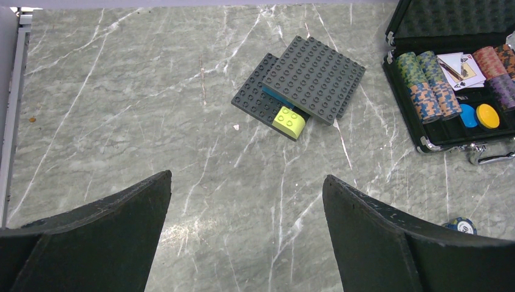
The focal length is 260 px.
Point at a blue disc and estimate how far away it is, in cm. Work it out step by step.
Location: (467, 115)
Edges: (466, 104), (470, 127)
Apparent size = √((470 − 466)² + (127 − 104)²) = 23 px
Real size ≈ 4.6 cm
Depth = focal length × real size / apparent size = 260 × 4.6 / 23 = 52.0 cm
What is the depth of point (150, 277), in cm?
34.6
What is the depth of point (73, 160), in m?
0.384
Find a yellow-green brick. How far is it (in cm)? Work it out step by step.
Location: (288, 121)
Edges: (277, 114), (301, 130)
Apparent size = √((301 − 277)² + (130 − 114)²) = 29 px
Real size ≈ 4.8 cm
Depth = focal length × real size / apparent size = 260 × 4.8 / 29 = 43.0 cm
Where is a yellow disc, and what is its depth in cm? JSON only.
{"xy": [485, 112], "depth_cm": 49.8}
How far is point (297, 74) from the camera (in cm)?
43.3
